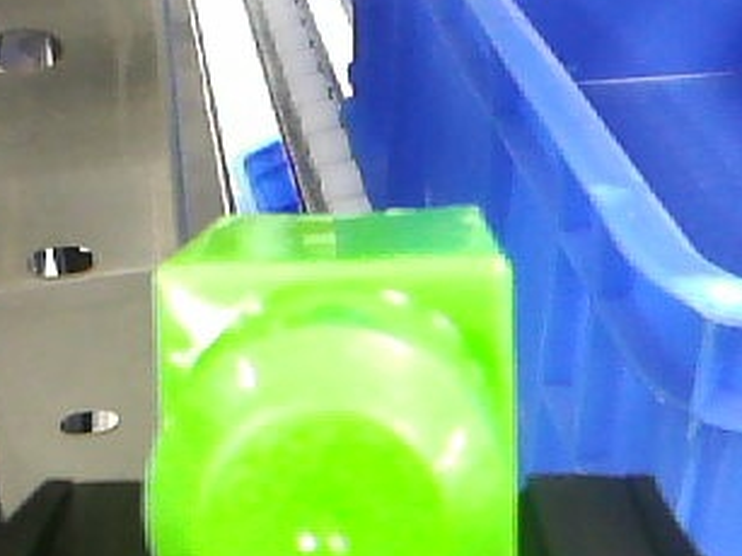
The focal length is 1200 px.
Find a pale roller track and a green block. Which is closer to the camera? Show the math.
Pale roller track: at (283, 30), depth ≈ 80.0 cm
Green block: at (332, 489), depth ≈ 9.0 cm
Depths: 9.0 < 80.0
Closer: green block
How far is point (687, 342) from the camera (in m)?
0.232
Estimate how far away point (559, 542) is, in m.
0.097
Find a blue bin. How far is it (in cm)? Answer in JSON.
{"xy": [719, 296], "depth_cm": 22.4}
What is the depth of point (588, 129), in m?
0.278
